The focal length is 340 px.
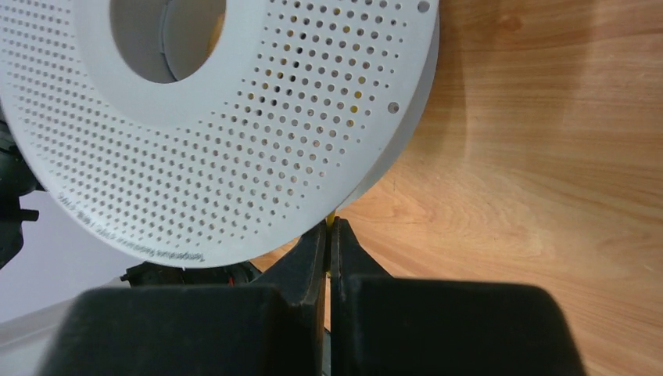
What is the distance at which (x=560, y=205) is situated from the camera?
0.453 ft

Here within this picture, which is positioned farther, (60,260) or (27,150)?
(60,260)

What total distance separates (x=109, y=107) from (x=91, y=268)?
743mm

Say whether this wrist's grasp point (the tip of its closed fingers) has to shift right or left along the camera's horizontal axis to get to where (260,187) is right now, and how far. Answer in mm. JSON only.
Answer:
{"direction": "left", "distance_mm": 19}

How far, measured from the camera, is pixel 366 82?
10.6cm

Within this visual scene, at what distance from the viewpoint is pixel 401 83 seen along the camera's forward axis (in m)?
0.099

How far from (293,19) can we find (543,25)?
0.310 ft

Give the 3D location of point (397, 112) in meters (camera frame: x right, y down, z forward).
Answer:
(0.021, -0.022, 0.102)

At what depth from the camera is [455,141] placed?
0.556 ft

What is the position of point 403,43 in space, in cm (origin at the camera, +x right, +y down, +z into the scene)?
(2.2, -4.2, 9.8)

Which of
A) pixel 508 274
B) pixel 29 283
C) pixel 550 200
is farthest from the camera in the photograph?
pixel 29 283

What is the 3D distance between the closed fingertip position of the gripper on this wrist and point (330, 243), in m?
0.036

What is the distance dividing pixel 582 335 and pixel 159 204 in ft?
0.623

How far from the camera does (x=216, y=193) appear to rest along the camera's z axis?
0.431ft

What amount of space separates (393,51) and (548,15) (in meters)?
0.072

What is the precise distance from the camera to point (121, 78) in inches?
5.46

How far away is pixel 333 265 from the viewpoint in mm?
92

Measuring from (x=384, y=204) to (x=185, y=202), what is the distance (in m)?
0.130

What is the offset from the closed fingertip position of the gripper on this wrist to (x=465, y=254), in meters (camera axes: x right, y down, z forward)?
(0.081, 0.020, 0.034)

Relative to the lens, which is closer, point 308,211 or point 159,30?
point 308,211

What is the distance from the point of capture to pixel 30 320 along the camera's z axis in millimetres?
404

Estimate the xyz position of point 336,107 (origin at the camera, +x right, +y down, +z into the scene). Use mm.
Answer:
(3, -26, 111)

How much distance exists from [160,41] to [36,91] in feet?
0.193

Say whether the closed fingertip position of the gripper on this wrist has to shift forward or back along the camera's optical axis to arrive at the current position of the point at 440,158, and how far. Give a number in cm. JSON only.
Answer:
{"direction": "forward", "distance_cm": 3.0}

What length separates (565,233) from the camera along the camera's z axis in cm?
13.9

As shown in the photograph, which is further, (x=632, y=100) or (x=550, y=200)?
(x=550, y=200)

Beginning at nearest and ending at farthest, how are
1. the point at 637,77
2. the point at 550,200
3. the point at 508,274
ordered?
the point at 637,77
the point at 550,200
the point at 508,274
